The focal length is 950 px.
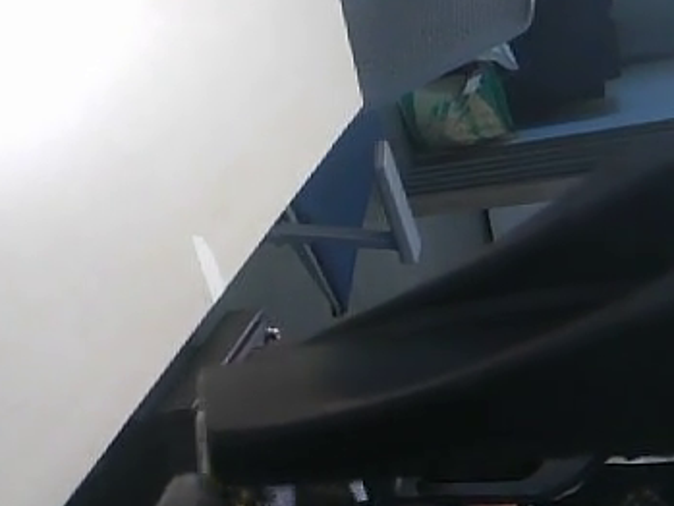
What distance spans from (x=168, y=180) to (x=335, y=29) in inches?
13.87

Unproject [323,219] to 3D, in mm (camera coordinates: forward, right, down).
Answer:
(1411, -20, -50)

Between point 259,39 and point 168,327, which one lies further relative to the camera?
point 259,39

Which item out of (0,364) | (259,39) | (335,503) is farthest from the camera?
(259,39)

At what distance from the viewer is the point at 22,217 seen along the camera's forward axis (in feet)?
1.280

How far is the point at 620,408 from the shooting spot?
0.106m

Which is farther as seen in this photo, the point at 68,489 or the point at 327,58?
the point at 327,58

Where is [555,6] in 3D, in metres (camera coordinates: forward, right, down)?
(3.527, 0.772, -0.876)

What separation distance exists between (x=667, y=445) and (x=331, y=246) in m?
1.352

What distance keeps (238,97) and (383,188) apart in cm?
67.2

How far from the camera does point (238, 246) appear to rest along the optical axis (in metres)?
0.588

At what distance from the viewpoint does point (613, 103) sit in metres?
3.513

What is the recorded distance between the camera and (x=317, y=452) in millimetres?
110

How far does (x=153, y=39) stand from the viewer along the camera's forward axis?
0.517 m

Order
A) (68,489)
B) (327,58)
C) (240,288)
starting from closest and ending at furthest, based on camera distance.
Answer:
(68,489)
(240,288)
(327,58)

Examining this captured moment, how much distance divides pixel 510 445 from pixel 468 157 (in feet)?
11.096

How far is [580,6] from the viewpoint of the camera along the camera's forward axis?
351.3cm

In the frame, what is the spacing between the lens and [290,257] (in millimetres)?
1576

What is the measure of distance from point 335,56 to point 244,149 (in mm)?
229

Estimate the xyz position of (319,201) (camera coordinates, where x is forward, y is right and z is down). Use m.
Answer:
(1.405, -0.026, -0.075)

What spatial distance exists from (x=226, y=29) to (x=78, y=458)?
0.312 metres

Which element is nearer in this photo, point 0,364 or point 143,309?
point 0,364

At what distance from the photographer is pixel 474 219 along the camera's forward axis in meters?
3.910
